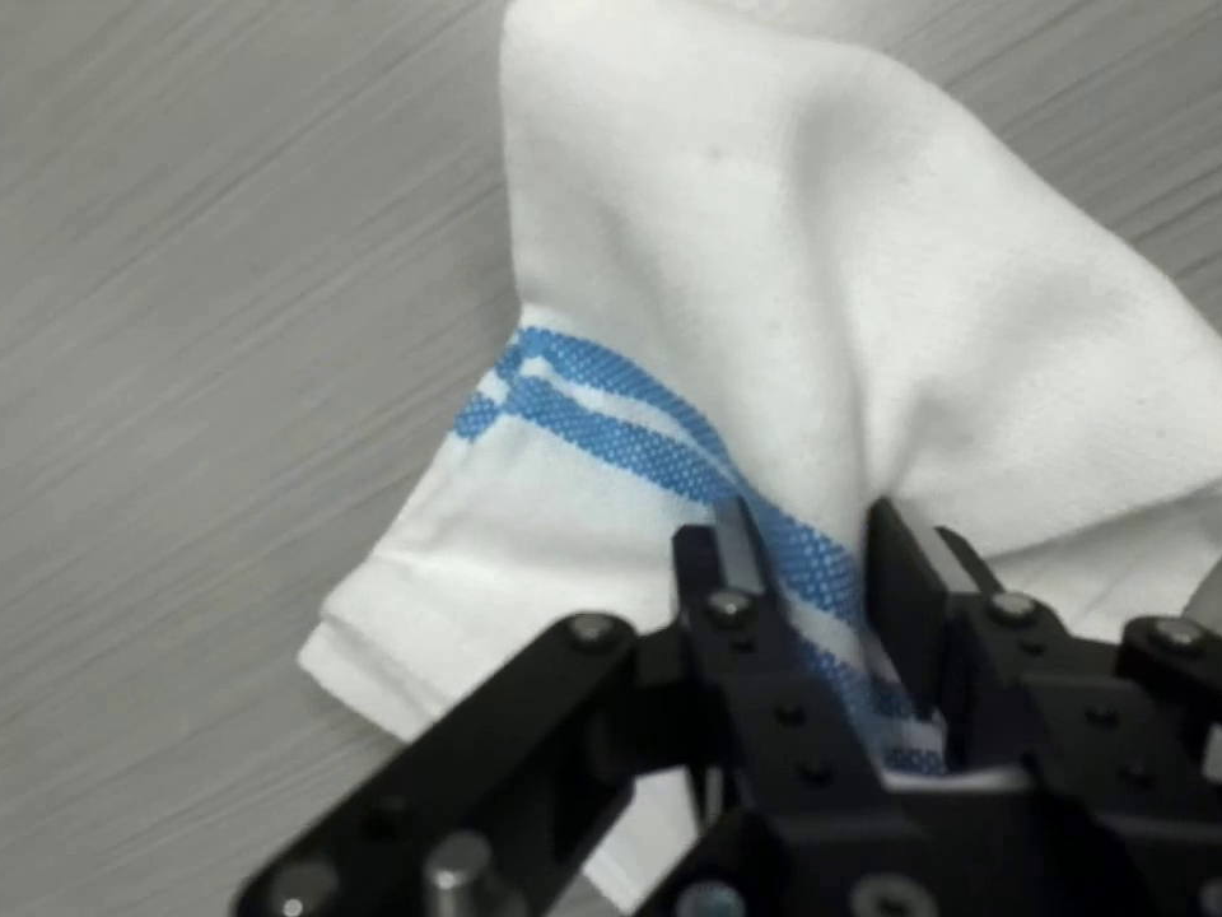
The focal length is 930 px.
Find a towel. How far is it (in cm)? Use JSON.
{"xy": [836, 322], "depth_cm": 14.8}
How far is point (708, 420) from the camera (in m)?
0.158
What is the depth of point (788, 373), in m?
0.144
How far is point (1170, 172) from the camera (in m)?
0.163
